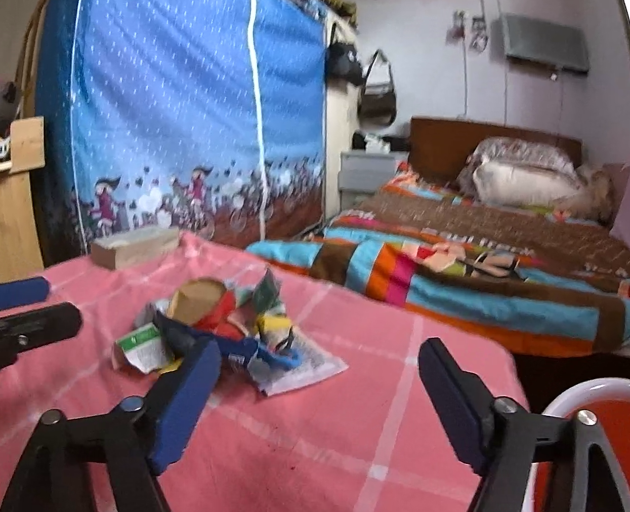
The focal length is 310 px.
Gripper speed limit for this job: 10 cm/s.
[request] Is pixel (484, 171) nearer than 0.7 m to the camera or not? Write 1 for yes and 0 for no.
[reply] 0
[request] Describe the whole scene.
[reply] A pink cloth with pale lines covers a surface in front of the gripper, with a pile of colorful scraps and wrappers on it. Behind it are a bed with a striped, multicolored cover and a blue patterned curtain or cover. Bags hang near the back wall, and part of a white-rimmed bucket shows at the lower right.
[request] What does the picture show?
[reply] It shows a bedroom with a pile of mixed scraps on a pink-covered surface in front of dark gripper jaws.
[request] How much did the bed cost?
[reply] I can't tell the bed's price from a photo.
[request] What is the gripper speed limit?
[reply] The gripper speed limit is 10 cm/s.
